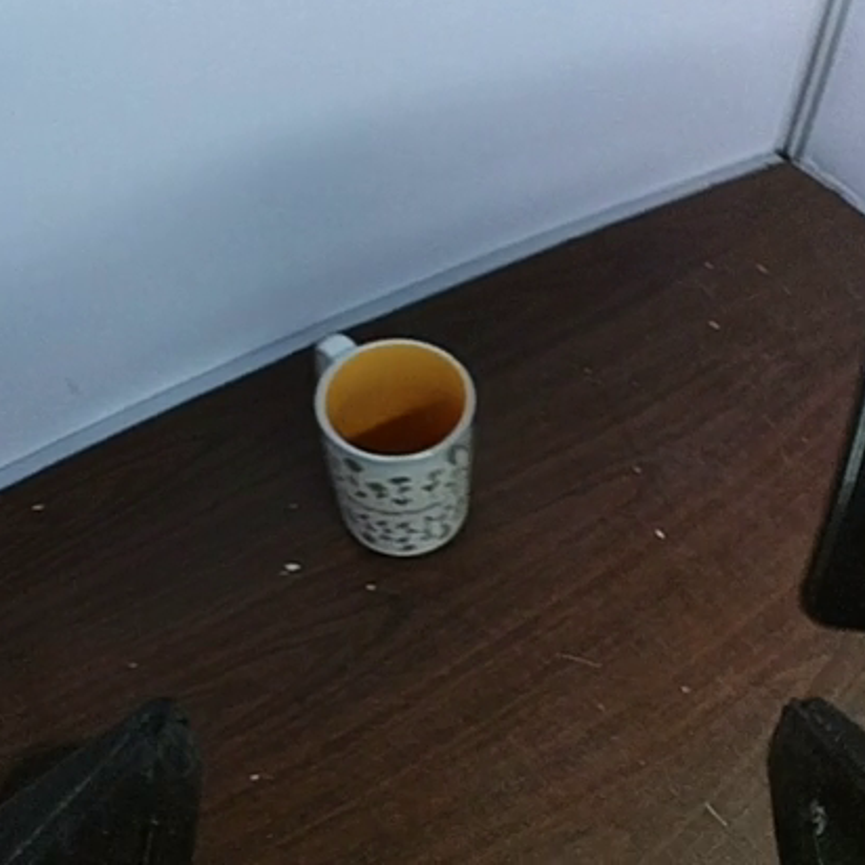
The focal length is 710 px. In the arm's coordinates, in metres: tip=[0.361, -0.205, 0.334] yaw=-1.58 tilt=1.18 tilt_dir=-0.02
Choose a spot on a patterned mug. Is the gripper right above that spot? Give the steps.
Patterned mug: pixel (391, 397)
Spot straight below the gripper: below the picture
Offset right in the picture ≈ -0.053 m
Offset up in the picture ≈ 0.268 m
Picture right, in the arm's axes = (cos(yaw), sin(yaw)) = (cos(-1.58), sin(-1.58)) = (-0.009, -1.000)
Picture up, in the arm's axes = (-sin(yaw), cos(yaw)) = (1.000, -0.009)
Move = offset right × picture right + offset up × picture up = -0.053 × (-0.009, -1.000) + 0.268 × (1.000, -0.009) = (0.268, 0.051) m
Target = tip + move = (0.361, -0.205) + (0.268, 0.051) = (0.629, -0.154) m
Length of the move = √(0.268² + 0.051²) = 0.273 m
Lined up (within 0.02 m)? 0.273 ≥ 0.02, so no
